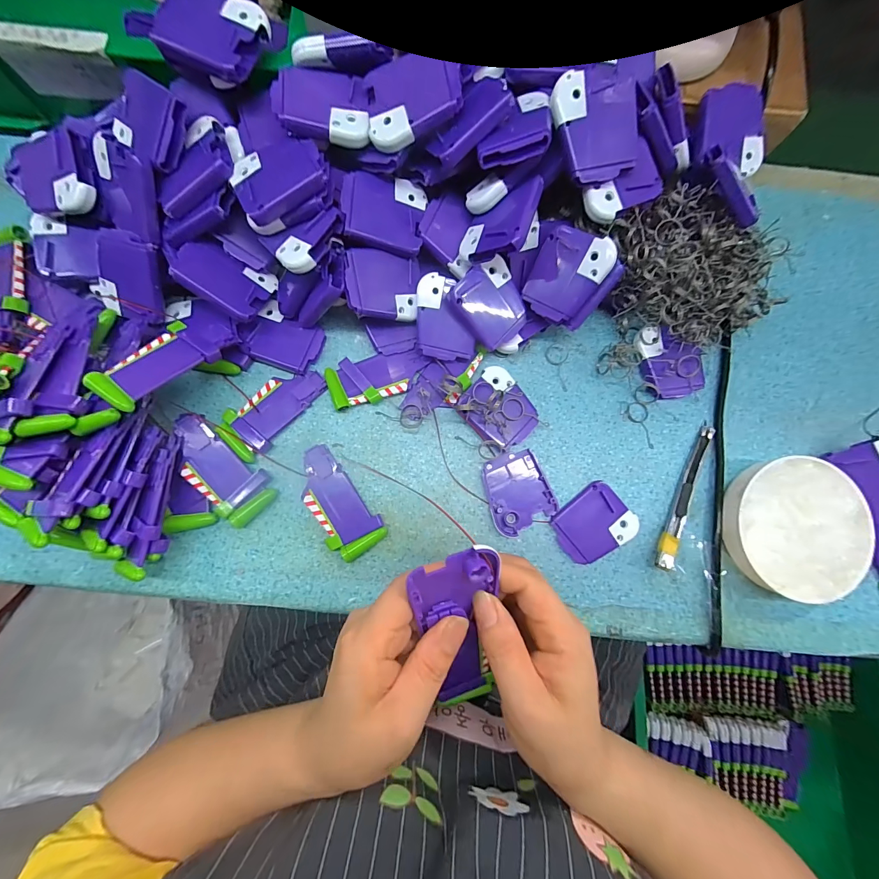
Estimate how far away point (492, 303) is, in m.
0.285
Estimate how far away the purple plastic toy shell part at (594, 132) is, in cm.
24.3
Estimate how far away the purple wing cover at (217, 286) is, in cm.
27.4
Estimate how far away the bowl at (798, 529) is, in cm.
29.3
